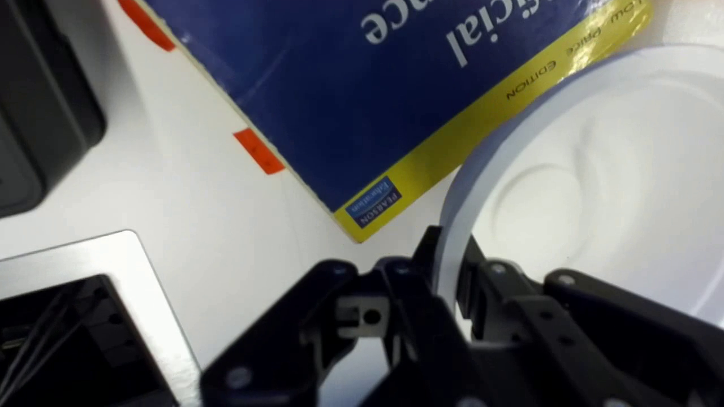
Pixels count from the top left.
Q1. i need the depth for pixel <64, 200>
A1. 22.8cm

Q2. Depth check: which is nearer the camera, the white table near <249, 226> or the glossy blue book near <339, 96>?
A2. the glossy blue book

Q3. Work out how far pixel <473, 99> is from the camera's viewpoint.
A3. 19.7cm

